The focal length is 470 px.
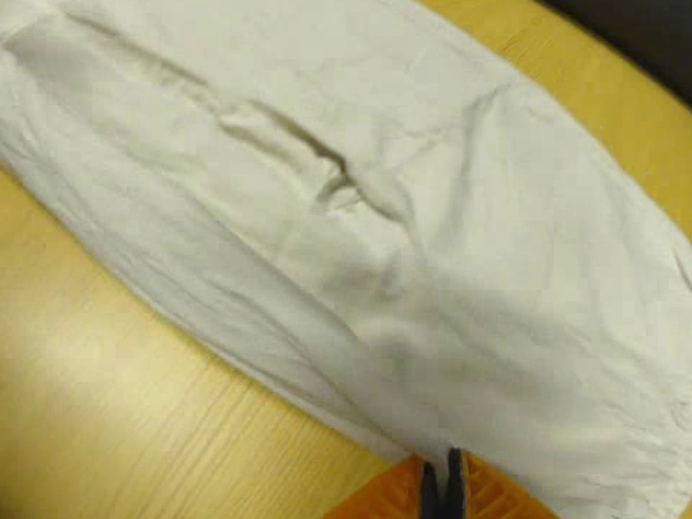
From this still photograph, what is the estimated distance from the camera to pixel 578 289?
0.250 metres

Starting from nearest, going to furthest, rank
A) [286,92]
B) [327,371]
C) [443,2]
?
[327,371], [286,92], [443,2]

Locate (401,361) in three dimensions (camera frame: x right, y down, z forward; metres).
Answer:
(0.025, 0.053, 0.207)

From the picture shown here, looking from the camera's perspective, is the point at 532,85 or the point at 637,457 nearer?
the point at 637,457

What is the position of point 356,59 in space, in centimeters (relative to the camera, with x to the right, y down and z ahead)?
(0.2, -15.6, 29.4)

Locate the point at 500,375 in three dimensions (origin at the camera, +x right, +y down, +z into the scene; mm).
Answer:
(75, 66, 212)

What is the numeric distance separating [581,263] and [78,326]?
0.283m

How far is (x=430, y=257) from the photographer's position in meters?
0.240

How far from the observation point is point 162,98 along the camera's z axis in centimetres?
24.3

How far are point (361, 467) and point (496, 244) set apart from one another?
0.156 meters

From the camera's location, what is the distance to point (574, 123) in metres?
0.324

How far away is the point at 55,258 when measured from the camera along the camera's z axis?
7.69 inches

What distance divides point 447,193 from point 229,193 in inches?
4.84

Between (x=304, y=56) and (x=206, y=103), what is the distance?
0.080m

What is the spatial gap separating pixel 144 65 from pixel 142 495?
0.266 meters

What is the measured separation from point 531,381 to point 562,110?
253 mm

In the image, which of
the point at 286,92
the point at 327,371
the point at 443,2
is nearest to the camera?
the point at 327,371

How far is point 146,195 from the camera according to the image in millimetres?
214

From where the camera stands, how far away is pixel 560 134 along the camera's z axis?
313mm

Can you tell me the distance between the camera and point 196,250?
21.0 cm

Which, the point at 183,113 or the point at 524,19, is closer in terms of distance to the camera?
the point at 183,113

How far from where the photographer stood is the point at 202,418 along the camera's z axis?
18.2 centimetres

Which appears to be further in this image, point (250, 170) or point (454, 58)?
point (454, 58)
